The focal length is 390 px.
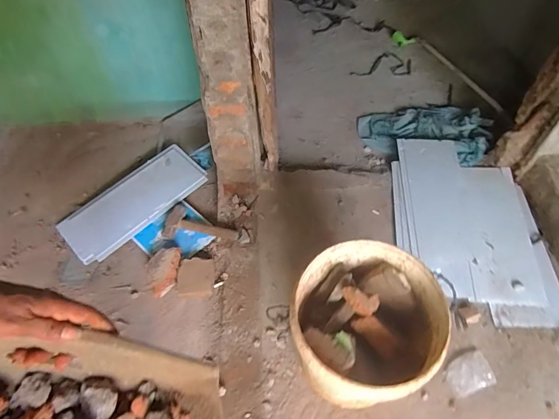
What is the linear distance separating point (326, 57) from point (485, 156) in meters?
0.855

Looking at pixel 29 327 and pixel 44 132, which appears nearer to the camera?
pixel 29 327

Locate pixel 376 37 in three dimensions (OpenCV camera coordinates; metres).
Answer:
(0.482, -0.856, 1.918)

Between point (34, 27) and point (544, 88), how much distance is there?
5.460 ft

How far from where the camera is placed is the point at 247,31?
894 mm

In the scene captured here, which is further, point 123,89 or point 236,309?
point 123,89

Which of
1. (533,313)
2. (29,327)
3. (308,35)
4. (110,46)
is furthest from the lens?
(308,35)

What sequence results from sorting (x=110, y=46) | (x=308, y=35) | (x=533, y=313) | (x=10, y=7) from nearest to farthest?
(x=533, y=313)
(x=10, y=7)
(x=110, y=46)
(x=308, y=35)

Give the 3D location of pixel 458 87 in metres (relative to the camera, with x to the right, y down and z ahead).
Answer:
(0.765, -0.520, 1.649)

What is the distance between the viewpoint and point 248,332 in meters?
1.080

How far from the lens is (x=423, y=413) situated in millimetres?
953

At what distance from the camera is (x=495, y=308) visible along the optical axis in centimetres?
109.6

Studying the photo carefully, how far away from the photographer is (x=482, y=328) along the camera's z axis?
3.509ft

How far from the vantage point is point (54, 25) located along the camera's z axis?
1354 millimetres

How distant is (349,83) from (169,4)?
0.810 meters

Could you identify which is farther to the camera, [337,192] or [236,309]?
[337,192]

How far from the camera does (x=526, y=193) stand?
1.289 m

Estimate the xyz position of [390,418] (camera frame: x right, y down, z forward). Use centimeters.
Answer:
(27.5, 51.6, 95.2)

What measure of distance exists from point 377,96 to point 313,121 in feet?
1.083

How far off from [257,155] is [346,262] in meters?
0.481

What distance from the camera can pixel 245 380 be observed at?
100.7 centimetres

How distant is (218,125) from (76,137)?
738 millimetres

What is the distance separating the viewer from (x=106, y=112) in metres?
1.594
